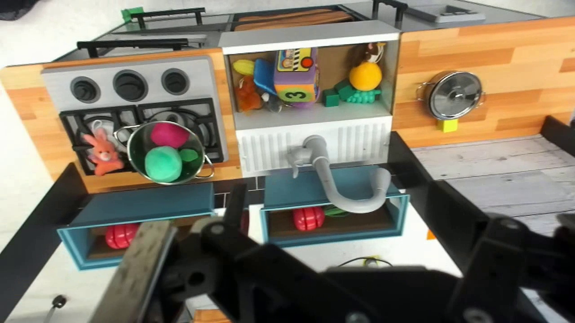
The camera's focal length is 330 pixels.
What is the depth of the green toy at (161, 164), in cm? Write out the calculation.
Actual size: about 6.2 cm
Endpoints: (144, 164), (182, 164)
Apparent size = 182 - 144 = 38 px
Distance = focal length * actual size / apparent size = 330 * 6.2 / 38 = 53.8 cm
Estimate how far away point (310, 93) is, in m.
0.598
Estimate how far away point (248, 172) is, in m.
0.689
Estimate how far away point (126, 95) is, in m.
0.590
